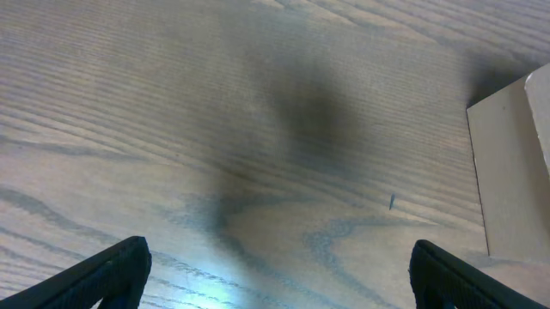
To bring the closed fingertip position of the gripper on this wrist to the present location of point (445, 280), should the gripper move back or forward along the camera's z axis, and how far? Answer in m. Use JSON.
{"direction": "back", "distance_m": 0.019}

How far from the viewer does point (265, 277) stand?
215 mm

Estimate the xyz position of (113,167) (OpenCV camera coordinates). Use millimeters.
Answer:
(-135, 11, 229)

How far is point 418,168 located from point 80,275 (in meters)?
0.249

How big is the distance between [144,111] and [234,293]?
0.554 feet

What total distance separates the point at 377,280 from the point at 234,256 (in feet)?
0.377

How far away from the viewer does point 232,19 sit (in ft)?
0.894

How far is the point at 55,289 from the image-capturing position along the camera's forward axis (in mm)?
61

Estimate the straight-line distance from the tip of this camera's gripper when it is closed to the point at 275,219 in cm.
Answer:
13.3

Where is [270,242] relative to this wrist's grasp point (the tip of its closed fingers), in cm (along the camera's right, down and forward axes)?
(-0.5, 3.6, 12.7)

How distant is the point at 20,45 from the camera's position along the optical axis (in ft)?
0.824

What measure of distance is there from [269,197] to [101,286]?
0.532 ft

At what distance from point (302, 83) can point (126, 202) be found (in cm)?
18.2

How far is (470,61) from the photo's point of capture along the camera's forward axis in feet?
0.911

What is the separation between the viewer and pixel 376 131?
252mm

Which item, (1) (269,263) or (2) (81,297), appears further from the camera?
(1) (269,263)

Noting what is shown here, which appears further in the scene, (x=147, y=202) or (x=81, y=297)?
(x=147, y=202)

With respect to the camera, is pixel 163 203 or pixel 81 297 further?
pixel 163 203

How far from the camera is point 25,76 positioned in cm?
24.4

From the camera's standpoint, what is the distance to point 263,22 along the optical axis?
27.4 cm

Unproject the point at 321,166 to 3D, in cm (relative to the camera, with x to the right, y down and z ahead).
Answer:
(3.8, 0.9, 24.0)

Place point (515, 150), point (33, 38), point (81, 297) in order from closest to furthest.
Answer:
point (81, 297) < point (515, 150) < point (33, 38)

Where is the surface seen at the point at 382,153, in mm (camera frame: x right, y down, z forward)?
(93, -2, 247)

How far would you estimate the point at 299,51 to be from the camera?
26.8 cm

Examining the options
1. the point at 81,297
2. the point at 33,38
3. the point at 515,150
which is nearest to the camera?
the point at 81,297

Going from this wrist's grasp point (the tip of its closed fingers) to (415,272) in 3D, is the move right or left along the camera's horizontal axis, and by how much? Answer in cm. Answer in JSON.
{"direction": "right", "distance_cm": 4.8}

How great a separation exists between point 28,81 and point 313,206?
271 millimetres
